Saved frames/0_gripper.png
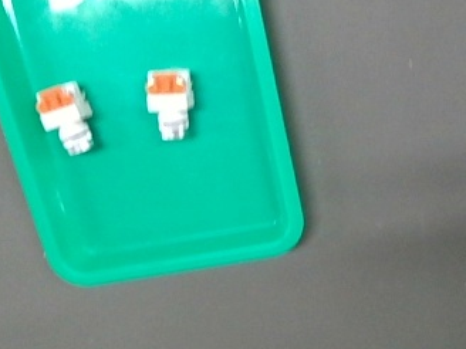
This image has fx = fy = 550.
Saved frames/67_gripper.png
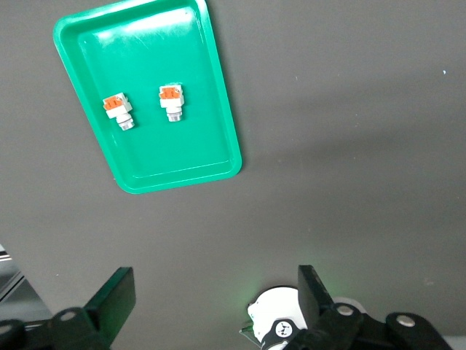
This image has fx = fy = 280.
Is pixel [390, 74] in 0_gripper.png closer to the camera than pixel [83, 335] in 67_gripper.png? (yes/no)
No
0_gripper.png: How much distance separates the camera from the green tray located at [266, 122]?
510 mm
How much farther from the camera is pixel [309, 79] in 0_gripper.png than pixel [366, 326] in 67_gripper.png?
415 mm
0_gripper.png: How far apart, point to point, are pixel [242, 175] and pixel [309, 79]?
114 mm
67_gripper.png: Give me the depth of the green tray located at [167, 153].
571 mm
